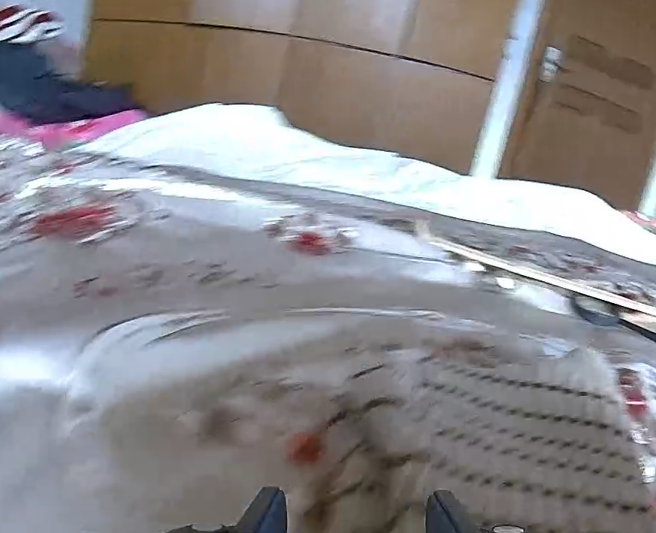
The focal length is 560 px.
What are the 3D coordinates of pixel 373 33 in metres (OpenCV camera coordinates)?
(0.162, -0.915, 2.050)

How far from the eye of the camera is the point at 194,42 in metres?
2.05

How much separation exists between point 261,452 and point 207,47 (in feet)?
6.79

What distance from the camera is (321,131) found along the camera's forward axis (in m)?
2.20

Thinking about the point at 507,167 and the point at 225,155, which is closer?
the point at 225,155

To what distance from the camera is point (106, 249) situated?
0.52 metres

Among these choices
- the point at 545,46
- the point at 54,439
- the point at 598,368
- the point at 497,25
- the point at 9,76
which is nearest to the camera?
the point at 54,439

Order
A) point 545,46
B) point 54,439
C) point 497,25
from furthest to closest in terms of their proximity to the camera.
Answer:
point 545,46 → point 497,25 → point 54,439

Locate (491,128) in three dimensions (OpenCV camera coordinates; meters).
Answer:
(0.692, -0.613, 2.312)

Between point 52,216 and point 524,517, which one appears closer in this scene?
point 524,517

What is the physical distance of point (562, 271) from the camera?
0.73 m

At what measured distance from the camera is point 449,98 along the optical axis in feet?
7.06

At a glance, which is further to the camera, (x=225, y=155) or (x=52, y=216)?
(x=225, y=155)

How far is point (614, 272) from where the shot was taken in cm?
73.0

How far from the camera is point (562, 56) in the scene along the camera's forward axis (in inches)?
99.64

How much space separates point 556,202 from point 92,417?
999mm

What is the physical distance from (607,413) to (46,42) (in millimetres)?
1610

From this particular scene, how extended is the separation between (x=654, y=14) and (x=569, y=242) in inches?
96.40

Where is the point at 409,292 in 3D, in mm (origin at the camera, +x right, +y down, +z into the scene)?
(82, 25, 566)

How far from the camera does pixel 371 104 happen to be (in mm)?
2159

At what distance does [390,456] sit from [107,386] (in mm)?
175

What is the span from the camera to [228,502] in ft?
0.83

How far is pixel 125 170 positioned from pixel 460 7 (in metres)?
1.79
